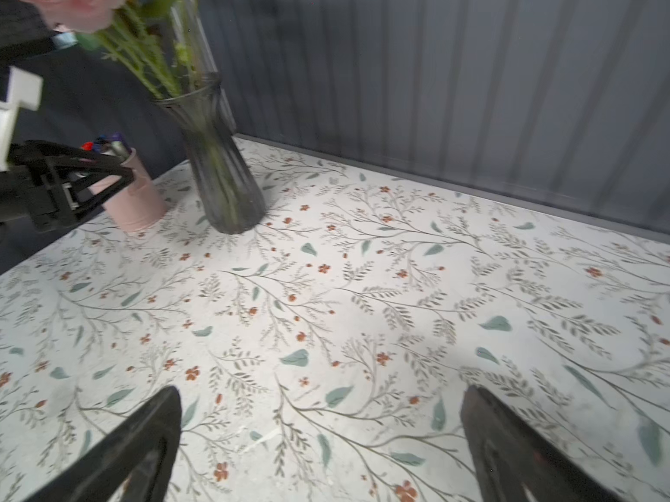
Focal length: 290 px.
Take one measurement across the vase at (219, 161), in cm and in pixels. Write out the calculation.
Real size ≈ 20.1 cm
Edges: (189, 93), (249, 228)
Size in the image = sqrt((249 - 189)^2 + (228 - 93)^2) = 148 px
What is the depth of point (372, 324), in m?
0.35
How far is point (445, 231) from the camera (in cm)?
43.4
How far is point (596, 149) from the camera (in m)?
0.40
